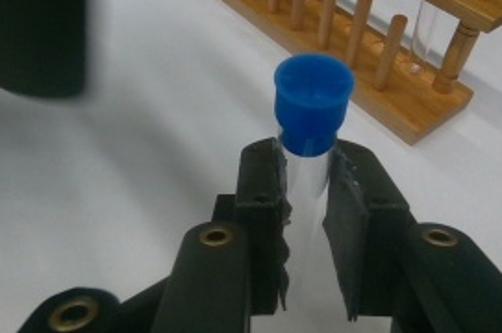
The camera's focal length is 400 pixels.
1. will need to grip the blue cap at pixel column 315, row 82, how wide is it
Approx. 12 millimeters.
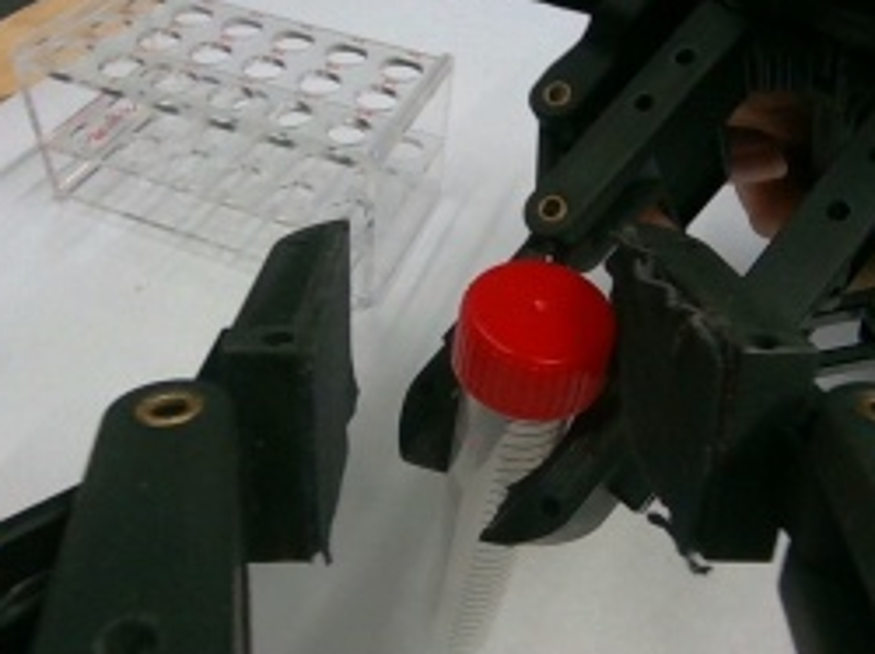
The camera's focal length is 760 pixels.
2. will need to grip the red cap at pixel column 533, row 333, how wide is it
Approx. 20 millimeters.
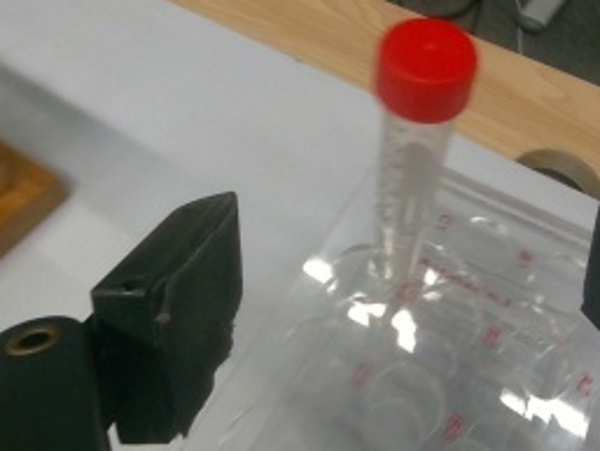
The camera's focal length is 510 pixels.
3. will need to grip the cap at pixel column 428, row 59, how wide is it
Approx. 19 millimeters.
